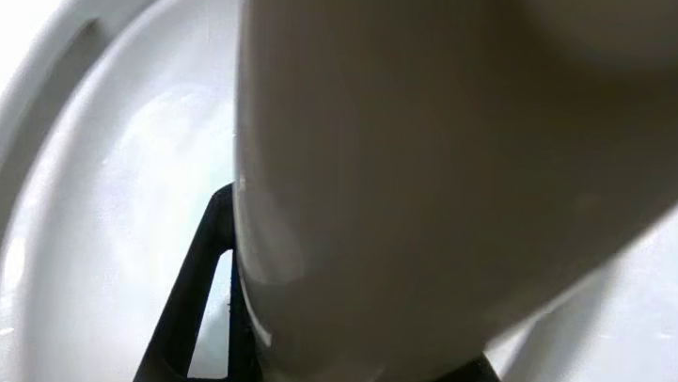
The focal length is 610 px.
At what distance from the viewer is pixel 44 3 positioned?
0.264 m

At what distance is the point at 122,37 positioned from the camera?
33.0 cm

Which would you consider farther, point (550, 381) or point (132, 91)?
point (132, 91)

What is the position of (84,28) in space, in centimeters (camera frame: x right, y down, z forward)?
(-12.8, -8.2, 29.4)

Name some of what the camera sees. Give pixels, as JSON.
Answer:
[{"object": "toilet brush", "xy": [390, 173]}]

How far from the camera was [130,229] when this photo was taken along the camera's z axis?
1.195 feet

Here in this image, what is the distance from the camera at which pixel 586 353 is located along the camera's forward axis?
28.2 cm

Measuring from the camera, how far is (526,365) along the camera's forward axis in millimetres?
314

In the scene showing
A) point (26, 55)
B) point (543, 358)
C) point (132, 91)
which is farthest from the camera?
point (132, 91)

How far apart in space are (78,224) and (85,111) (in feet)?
0.217

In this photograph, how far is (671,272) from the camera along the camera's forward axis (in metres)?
0.290

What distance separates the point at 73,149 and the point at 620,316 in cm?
28.6

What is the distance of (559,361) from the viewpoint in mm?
295

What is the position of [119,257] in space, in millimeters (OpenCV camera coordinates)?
(-135, 40, 355)

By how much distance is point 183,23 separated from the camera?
354 millimetres

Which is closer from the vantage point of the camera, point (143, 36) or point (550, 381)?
point (550, 381)

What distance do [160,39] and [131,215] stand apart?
108 mm

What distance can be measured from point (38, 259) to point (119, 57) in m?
0.123
